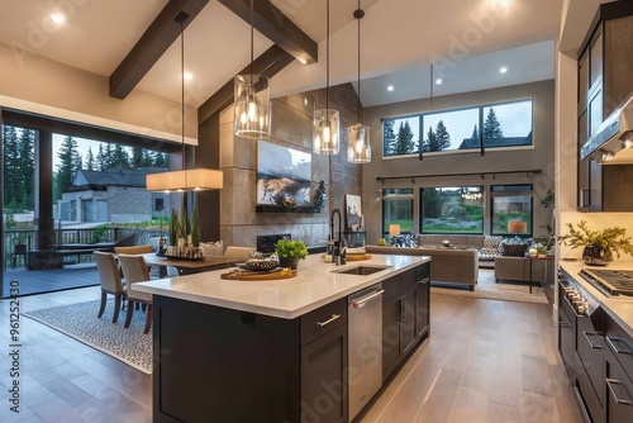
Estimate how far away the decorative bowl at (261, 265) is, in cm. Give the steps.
Edge pixels: (244, 265), (278, 264)
Real span ≈ 23.5 cm
Span in the image = √((278 − 244)² + (265 − 264)²) = 34 px
Focal length ≈ 350 px
Distance = focal length × real span ÷ span in the image = 350 × 23.5 ÷ 34 = 241.9 cm
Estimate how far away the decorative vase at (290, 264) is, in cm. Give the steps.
Edge pixels: (278, 260), (298, 264)
Real span ≈ 15.3 cm
Span in the image = √((298 − 278)² + (264 − 260)²) = 20 px
Distance = focal length × real span ÷ span in the image = 350 × 15.3 ÷ 20 = 267.8 cm
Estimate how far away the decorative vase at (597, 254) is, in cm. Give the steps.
Edge pixels: (582, 255), (612, 255)
Real span ≈ 24.6 cm
Span in the image = 612 − 582 = 30 px
Distance = focal length × real span ÷ span in the image = 350 × 24.6 ÷ 30 = 287.0 cm
